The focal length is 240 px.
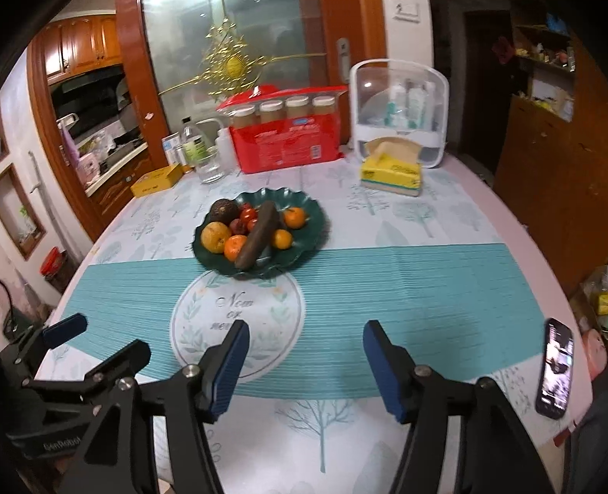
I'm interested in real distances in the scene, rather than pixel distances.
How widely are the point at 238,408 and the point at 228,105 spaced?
2.027 feet

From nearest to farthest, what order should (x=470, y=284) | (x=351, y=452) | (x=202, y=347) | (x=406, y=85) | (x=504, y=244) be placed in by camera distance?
(x=351, y=452) < (x=202, y=347) < (x=470, y=284) < (x=504, y=244) < (x=406, y=85)

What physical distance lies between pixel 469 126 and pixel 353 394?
10.986ft

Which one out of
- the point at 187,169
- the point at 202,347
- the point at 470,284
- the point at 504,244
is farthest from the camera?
the point at 187,169

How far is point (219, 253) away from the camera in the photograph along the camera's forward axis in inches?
15.29

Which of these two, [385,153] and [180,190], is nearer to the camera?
[385,153]

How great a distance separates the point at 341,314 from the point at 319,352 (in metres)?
0.06

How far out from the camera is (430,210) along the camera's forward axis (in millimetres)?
430

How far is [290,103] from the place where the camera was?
50.9 cm

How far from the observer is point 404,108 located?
51.2 centimetres

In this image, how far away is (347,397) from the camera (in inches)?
8.29

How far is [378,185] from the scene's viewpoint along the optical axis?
1.608 ft

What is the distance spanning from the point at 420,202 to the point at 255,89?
48.3 cm

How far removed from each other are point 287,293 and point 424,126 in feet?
1.76

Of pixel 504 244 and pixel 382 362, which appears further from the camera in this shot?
pixel 504 244

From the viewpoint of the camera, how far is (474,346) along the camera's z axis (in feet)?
0.73

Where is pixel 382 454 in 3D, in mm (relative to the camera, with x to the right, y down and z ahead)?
(79, 205, 156)

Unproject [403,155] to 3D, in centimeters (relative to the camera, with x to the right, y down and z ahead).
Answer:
(21.8, -20.6, 46.0)

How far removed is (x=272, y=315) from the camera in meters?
0.30

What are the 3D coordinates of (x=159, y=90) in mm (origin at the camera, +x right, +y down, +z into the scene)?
(-523, -584, 595)

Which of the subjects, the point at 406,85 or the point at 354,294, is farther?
the point at 406,85

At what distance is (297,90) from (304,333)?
0.55 m

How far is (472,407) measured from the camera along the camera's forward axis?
49 millimetres
